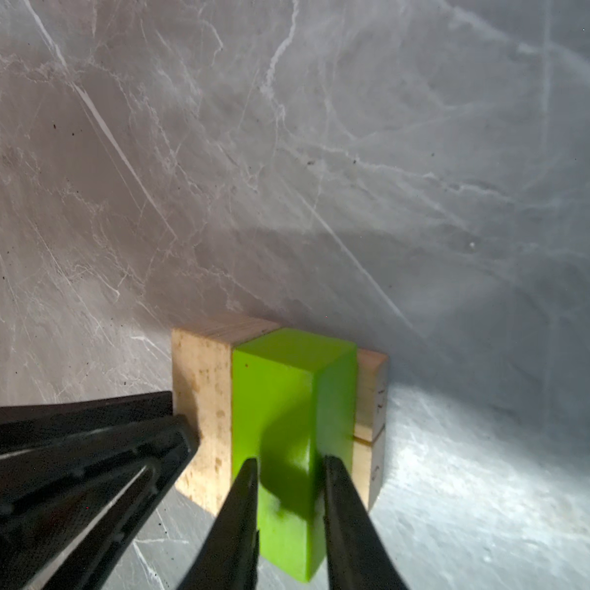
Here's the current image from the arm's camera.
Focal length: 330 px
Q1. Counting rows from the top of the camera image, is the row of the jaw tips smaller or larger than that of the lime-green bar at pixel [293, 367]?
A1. Larger

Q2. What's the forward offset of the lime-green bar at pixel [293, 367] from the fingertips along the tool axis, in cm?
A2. 1 centimetre

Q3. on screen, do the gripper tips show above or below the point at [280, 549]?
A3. Above

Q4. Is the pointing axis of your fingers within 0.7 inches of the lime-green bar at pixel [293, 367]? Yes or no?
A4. No

